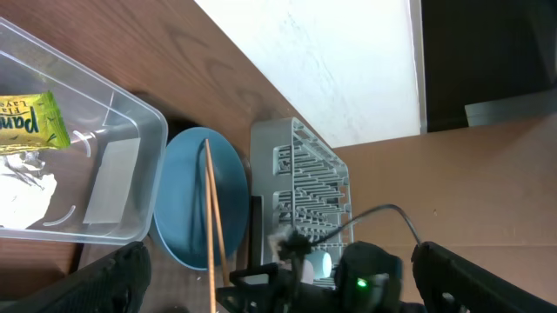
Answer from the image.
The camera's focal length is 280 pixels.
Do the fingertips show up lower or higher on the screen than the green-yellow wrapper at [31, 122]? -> Lower.
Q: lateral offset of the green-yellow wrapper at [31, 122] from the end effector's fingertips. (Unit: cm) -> Left 20.4 cm.
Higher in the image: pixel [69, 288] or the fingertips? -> The fingertips.
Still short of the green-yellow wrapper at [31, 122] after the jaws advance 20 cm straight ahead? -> No.
